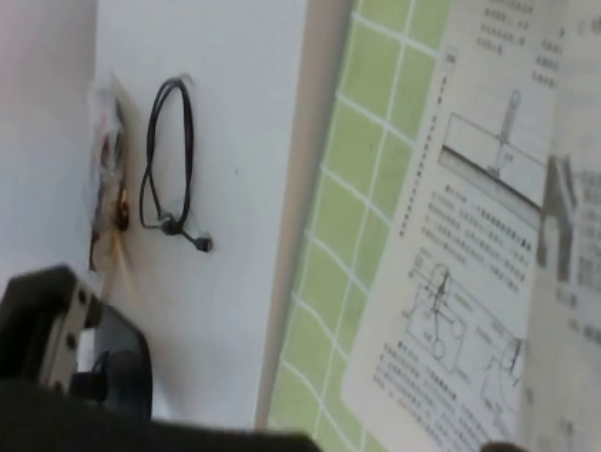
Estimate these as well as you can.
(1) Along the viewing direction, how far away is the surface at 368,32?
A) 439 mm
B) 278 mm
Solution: A
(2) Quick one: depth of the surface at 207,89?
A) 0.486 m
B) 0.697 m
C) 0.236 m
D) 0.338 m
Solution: B
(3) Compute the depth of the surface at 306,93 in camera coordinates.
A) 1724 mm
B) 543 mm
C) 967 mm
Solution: B
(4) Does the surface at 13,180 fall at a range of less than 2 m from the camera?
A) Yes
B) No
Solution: A
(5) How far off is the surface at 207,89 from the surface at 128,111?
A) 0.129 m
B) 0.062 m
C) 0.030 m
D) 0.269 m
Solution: D
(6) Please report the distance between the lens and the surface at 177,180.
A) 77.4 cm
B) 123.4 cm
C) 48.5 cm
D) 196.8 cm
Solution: A
